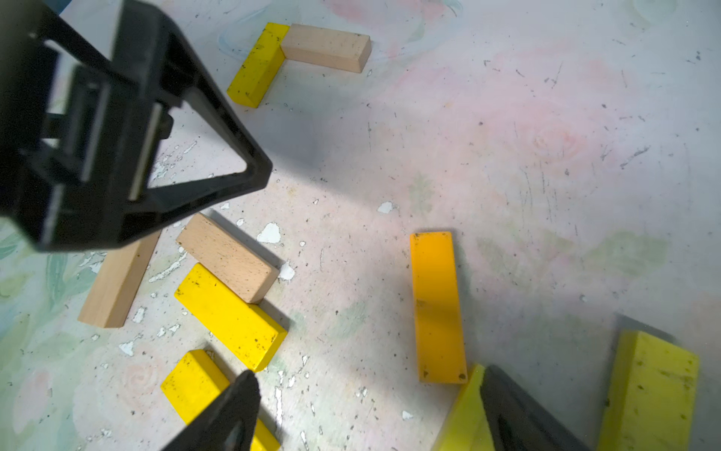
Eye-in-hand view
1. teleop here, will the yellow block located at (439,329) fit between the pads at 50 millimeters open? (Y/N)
Y
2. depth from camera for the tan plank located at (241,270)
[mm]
about 197 millimeters
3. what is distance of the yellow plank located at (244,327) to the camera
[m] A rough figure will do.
about 0.18 meters
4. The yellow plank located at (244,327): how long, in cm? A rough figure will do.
about 9 centimeters
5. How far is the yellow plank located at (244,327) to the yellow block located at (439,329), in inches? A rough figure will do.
about 5 inches
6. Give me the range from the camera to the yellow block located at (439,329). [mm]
about 162 millimeters
